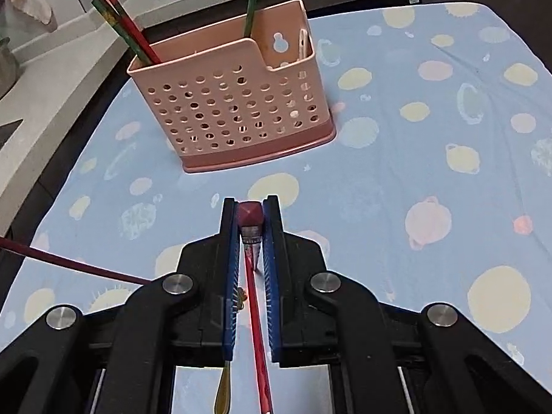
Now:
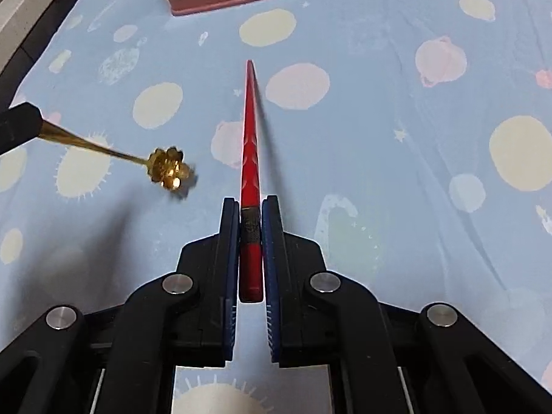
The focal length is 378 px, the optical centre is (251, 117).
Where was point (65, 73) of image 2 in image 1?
[85, 221]
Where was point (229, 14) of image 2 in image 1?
[238, 175]
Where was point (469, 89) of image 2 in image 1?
[452, 247]
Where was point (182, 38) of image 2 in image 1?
[195, 199]
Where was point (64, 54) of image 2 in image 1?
[83, 200]
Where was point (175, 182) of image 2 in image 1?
hidden
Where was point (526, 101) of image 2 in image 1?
[503, 251]
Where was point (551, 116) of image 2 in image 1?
[525, 260]
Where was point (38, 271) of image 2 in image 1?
hidden
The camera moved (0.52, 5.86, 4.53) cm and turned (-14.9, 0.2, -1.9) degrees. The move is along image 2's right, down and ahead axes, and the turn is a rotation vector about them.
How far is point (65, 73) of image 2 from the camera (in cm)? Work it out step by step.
In image 1: (85, 221)
Lens distortion: too large to triangulate
Depth ≈ 39.1 cm
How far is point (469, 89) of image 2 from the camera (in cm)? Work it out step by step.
In image 1: (452, 247)
Lens distortion: too large to triangulate
Depth ≈ 23.1 cm
